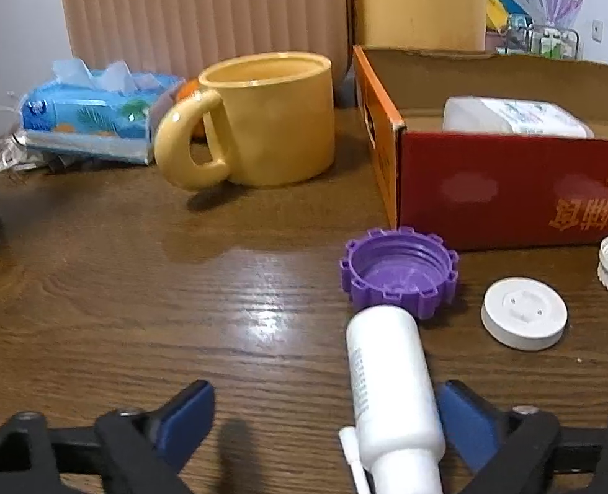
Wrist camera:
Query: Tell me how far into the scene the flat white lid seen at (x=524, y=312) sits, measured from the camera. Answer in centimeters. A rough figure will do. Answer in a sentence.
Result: The flat white lid seen at (x=524, y=312) is at a depth of 19 centimeters.
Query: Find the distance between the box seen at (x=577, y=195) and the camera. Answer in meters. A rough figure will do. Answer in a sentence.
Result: From the lens, the box seen at (x=577, y=195) is about 0.22 meters away.
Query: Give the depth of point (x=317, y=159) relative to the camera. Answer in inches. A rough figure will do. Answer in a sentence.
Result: In this image, the depth of point (x=317, y=159) is roughly 13 inches.
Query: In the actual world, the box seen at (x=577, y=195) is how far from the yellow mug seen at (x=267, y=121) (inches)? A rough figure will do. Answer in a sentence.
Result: Measured point to point, the box seen at (x=577, y=195) and the yellow mug seen at (x=267, y=121) are 8 inches apart.
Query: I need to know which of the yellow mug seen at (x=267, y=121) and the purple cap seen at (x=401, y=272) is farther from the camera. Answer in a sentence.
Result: Depth comparison of the yellow mug seen at (x=267, y=121) and the purple cap seen at (x=401, y=272): the farther is the yellow mug.
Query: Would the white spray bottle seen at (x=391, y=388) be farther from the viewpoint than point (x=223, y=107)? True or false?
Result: false
